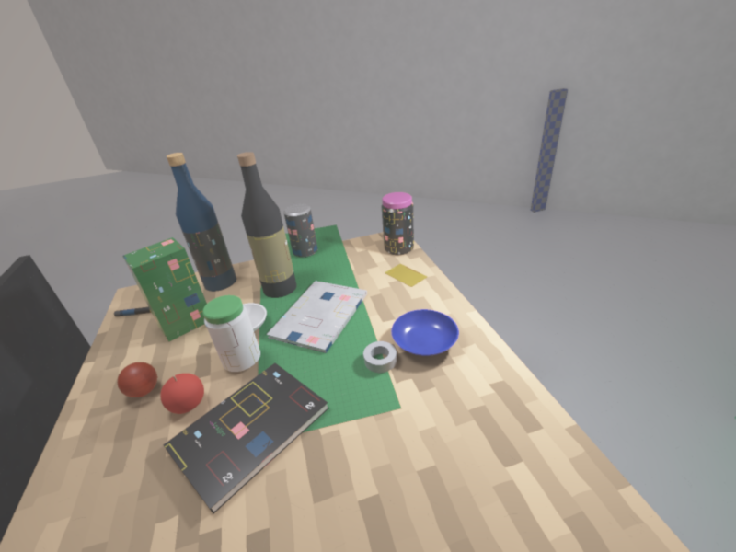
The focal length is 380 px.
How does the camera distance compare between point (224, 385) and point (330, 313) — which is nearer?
point (224, 385)

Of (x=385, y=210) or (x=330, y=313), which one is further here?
(x=385, y=210)

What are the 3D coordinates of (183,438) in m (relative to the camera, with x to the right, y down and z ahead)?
(-0.262, 0.231, 0.541)

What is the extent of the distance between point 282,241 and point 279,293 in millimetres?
120

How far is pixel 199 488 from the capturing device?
1.571 feet

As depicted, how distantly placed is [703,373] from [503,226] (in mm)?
1391

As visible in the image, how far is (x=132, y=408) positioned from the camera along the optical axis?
0.611m

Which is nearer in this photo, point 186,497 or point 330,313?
point 186,497

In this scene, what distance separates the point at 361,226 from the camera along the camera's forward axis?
2.797 meters

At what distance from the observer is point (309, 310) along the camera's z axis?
2.524ft

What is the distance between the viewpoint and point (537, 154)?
2.617m

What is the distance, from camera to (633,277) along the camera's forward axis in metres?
2.020

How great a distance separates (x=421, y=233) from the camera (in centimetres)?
263.4

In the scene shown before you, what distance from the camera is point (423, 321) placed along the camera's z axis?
0.712m

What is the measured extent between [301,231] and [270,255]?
16.9cm

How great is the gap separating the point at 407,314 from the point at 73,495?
0.550 m

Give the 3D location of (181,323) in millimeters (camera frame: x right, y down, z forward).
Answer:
(-363, 92, 742)
